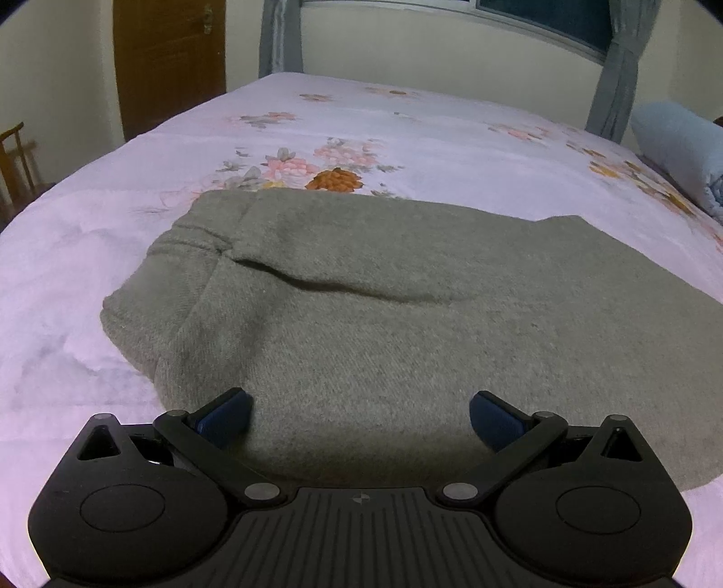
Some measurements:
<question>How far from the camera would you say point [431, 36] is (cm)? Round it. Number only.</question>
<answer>116</answer>
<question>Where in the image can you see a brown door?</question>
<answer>[169, 63]</answer>
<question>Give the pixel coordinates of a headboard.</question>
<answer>Headboard not visible</answer>
